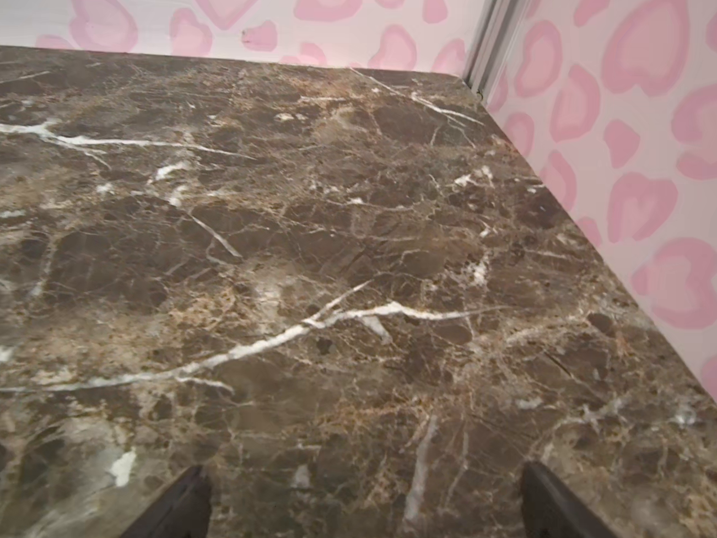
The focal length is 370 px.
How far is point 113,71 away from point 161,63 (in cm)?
4.1

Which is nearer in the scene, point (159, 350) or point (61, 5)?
point (159, 350)

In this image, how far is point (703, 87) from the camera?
0.252 meters

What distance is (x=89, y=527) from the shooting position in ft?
0.444

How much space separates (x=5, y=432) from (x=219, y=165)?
0.579ft

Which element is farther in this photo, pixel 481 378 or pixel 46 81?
pixel 46 81

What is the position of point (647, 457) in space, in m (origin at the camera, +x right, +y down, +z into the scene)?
(0.141, 0.085, 0.183)

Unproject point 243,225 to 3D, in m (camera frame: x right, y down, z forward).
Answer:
(-0.072, -0.026, 0.232)

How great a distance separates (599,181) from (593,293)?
14.2 centimetres

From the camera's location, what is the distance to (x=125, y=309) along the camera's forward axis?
18.6 centimetres

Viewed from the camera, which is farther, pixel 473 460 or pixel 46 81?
pixel 46 81

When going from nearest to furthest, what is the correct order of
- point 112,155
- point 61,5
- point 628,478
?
point 628,478
point 112,155
point 61,5

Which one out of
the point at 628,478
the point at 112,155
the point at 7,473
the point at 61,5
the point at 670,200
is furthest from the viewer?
the point at 61,5

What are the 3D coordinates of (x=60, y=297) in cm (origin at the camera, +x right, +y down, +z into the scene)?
(-14.6, 1.3, 18.4)

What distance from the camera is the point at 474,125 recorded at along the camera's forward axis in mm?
359

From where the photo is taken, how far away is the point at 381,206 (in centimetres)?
26.3

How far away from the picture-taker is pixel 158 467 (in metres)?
0.149

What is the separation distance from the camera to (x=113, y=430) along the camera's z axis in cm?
15.4

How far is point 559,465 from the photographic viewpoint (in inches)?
6.85

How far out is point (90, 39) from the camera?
355 mm

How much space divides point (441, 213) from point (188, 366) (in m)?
0.187

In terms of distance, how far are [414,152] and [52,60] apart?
0.318m

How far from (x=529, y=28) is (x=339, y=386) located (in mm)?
415
